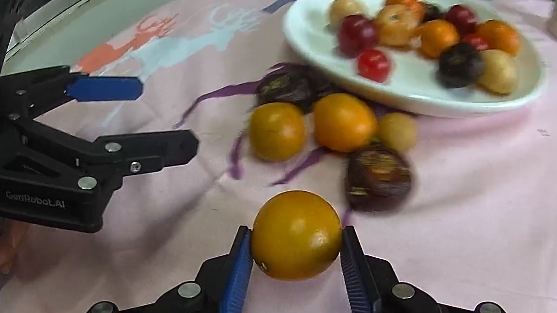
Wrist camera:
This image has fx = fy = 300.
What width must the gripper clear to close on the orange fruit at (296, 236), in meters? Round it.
0.03 meters or so.

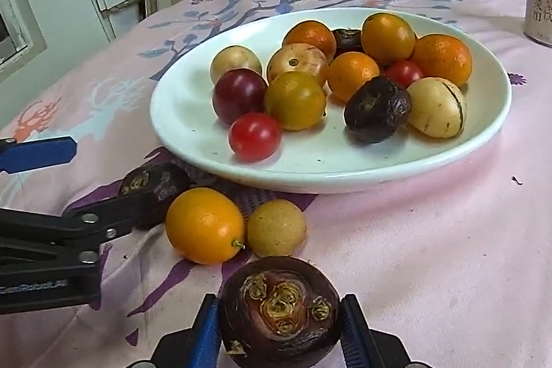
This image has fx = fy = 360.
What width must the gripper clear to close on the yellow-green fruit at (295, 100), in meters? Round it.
0.04 meters or so.

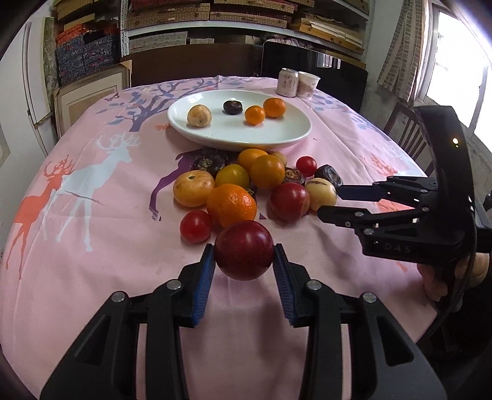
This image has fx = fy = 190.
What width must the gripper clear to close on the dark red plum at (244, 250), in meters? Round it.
0.04 meters or so.

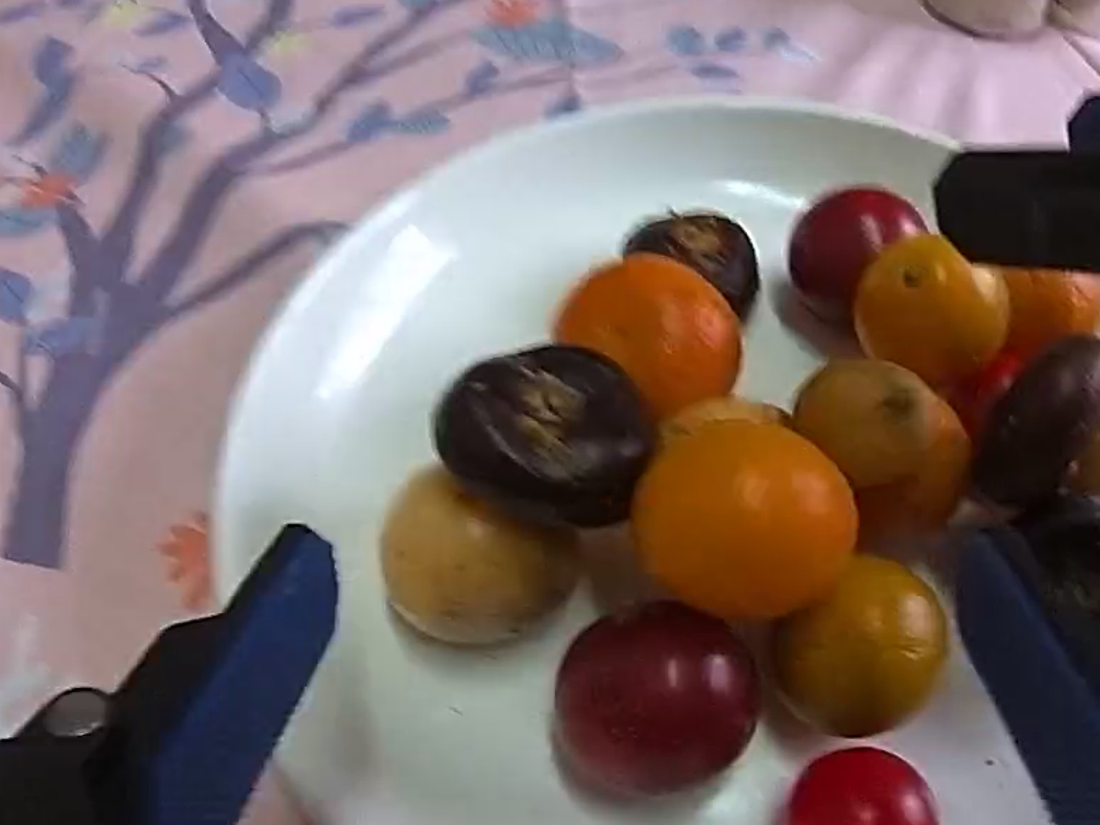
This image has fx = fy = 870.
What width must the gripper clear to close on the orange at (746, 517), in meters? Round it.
0.04 meters or so.

